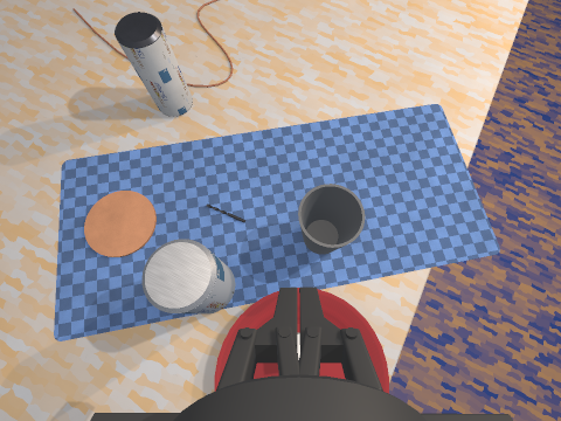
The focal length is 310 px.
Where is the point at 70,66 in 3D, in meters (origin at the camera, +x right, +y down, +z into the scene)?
(-0.334, -0.231, 0.508)

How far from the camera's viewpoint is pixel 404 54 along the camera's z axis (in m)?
0.511

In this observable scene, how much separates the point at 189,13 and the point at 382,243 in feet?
1.651

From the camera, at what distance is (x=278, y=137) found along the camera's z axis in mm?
462

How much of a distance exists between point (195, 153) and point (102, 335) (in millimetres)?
259

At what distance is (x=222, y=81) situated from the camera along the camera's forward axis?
0.496 meters

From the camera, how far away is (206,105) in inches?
18.95

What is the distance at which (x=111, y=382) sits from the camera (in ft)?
1.185

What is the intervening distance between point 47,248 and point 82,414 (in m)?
0.204

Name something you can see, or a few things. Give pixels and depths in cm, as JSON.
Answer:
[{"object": "coaster", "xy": [120, 223], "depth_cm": 41.7}, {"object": "can", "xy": [187, 278], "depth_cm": 27.7}, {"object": "cup", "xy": [330, 218], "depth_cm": 40.4}]

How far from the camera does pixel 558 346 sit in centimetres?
112.9

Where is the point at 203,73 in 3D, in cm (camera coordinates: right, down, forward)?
(-12.2, -22.1, 50.1)

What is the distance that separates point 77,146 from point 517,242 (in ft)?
5.021

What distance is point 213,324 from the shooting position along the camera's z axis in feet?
1.245

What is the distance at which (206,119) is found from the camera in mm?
473
